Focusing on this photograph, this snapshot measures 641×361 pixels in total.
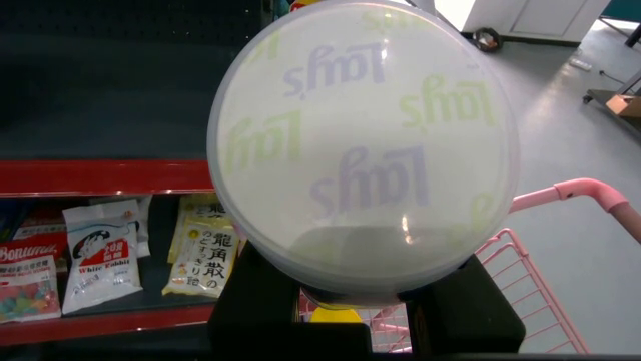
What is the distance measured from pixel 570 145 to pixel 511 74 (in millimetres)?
909

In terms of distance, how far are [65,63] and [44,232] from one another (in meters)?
0.402

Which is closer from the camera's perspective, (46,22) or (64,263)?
(46,22)

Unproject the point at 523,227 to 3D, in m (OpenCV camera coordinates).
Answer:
(1.041, 0.217, 1.637)

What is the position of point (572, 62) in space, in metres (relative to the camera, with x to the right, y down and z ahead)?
(2.483, -1.162, 3.146)

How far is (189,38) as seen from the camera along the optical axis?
565 millimetres

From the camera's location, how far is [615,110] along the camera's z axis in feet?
7.921

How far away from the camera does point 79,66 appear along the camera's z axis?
48.0 centimetres

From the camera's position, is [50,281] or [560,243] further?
[560,243]

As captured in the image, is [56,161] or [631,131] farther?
[631,131]

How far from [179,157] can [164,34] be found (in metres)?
0.306

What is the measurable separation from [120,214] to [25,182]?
39.9cm

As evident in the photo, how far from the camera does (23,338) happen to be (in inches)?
24.79

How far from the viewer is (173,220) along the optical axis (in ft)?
2.577

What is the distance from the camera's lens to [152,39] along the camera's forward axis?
1.826ft

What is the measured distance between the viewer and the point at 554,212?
172.5 cm

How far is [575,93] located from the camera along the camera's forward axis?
8.805 feet
